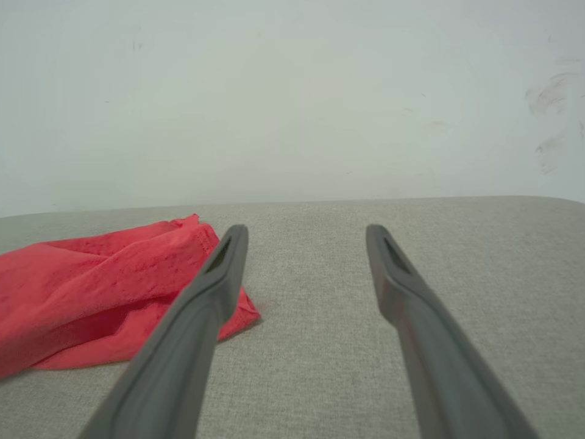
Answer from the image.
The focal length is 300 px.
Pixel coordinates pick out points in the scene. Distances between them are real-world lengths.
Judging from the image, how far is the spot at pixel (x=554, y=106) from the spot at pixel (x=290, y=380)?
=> about 62.3 cm
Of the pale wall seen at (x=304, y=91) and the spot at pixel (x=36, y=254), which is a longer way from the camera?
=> the pale wall seen at (x=304, y=91)
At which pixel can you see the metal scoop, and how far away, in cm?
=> I can't answer that: there isn't a metal scoop in the photo.
